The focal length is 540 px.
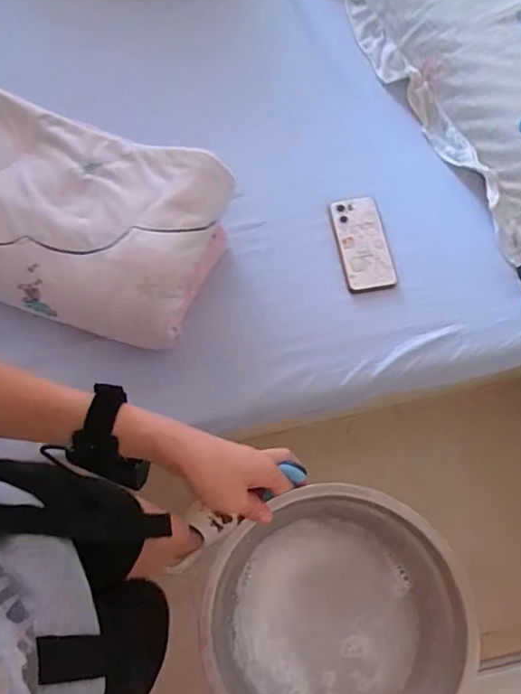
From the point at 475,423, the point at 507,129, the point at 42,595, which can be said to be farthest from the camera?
the point at 475,423

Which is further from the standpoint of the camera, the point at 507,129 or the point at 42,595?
the point at 507,129

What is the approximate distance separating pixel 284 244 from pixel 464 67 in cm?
41.6

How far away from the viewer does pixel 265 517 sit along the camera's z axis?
459mm

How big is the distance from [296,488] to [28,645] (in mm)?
245

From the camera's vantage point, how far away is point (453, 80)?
3.184 ft

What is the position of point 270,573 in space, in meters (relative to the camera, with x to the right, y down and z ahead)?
(0.009, 0.216, 0.500)

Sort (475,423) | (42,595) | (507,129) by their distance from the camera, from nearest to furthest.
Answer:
(42,595) < (507,129) < (475,423)

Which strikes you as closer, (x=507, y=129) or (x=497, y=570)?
(x=507, y=129)

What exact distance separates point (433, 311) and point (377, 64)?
1.675 feet

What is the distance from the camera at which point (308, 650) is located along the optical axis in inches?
18.87

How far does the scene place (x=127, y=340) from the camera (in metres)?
0.779

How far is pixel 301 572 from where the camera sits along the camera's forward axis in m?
0.505

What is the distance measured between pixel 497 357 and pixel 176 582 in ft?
2.196

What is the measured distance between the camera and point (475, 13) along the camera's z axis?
3.167 feet

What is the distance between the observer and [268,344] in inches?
33.74

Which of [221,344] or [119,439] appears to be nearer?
[119,439]

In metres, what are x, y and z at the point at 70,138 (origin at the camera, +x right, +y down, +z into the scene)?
(-0.271, -0.292, 0.773)

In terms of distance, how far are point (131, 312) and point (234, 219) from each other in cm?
28.2

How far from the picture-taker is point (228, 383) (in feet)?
2.707

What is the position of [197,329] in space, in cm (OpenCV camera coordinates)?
(-9.9, -2.5, 84.1)

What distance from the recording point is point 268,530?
50.7 cm

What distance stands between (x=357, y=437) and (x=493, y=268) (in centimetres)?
83.7
